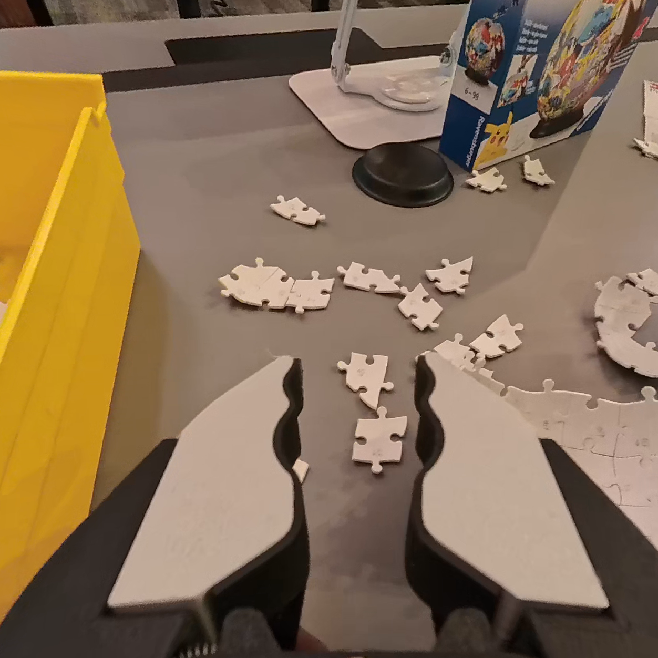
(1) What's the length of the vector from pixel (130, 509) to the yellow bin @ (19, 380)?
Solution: About 9.9 cm
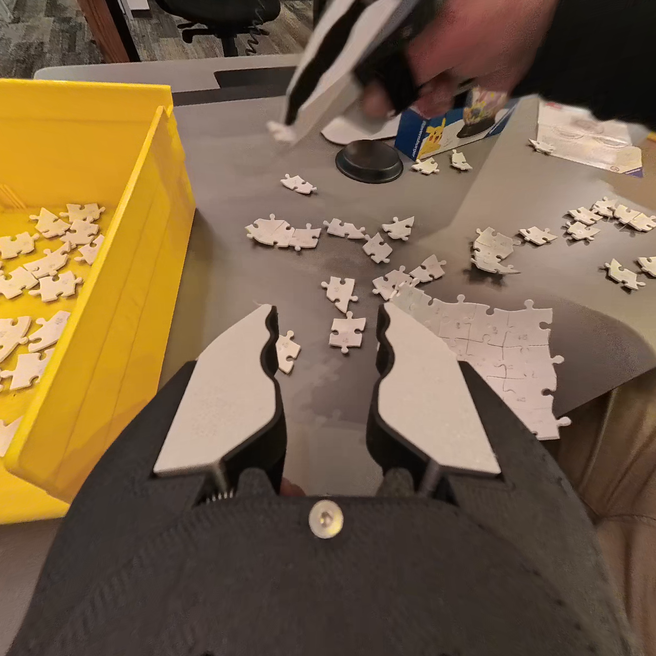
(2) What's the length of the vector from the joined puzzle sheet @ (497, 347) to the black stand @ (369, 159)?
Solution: About 28.0 cm
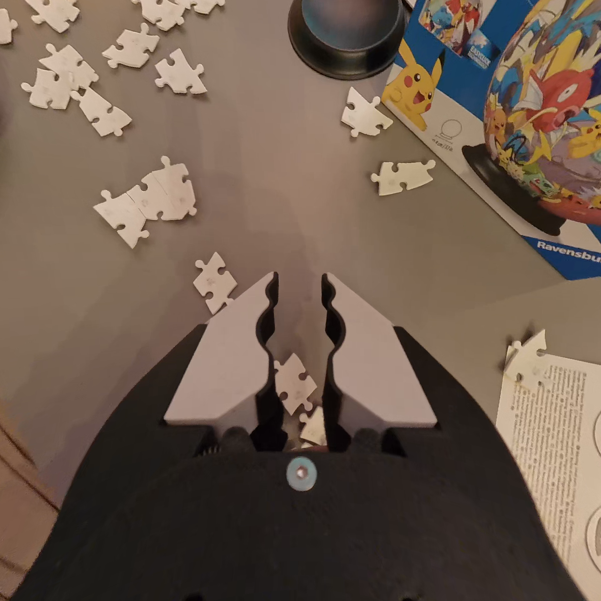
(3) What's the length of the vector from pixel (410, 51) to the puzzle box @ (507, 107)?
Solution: About 6.5 cm
